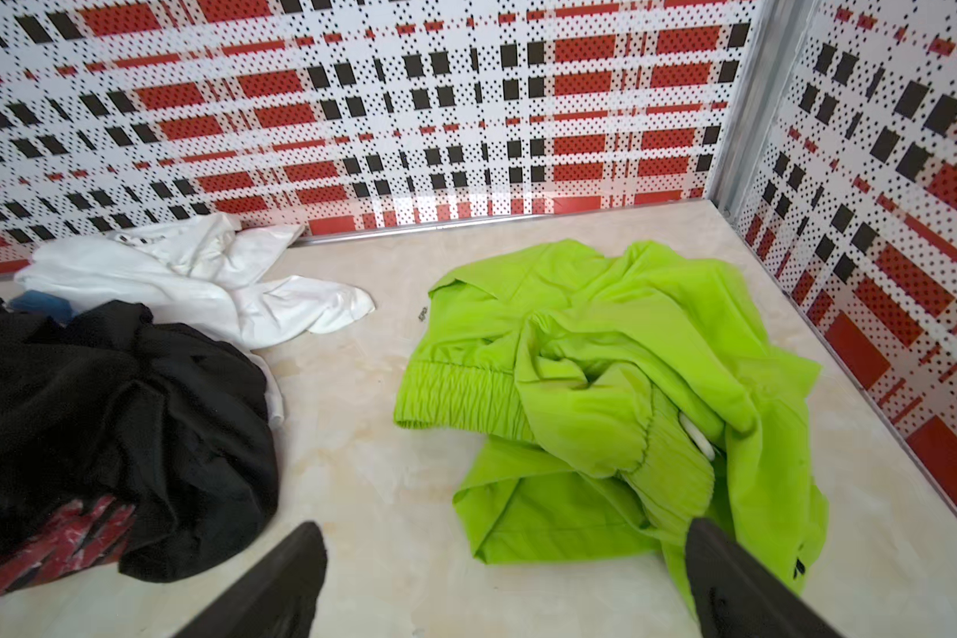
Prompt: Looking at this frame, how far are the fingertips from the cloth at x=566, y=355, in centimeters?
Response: 19.1 centimetres.

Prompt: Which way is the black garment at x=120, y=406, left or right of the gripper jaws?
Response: Left.

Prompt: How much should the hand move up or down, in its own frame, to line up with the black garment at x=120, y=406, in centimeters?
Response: 9.1 centimetres down.

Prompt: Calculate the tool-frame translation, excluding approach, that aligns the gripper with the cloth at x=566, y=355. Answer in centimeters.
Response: 4.4 centimetres right, then 5.6 centimetres down.

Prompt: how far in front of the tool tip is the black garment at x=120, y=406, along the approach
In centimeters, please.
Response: 17.2 centimetres.

